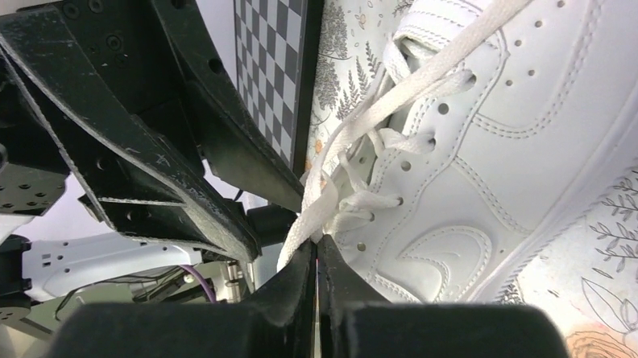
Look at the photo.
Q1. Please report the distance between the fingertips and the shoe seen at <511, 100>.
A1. Around 9.0 cm

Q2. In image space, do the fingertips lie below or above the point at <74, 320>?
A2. Above

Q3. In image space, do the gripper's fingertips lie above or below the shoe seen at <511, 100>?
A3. Below

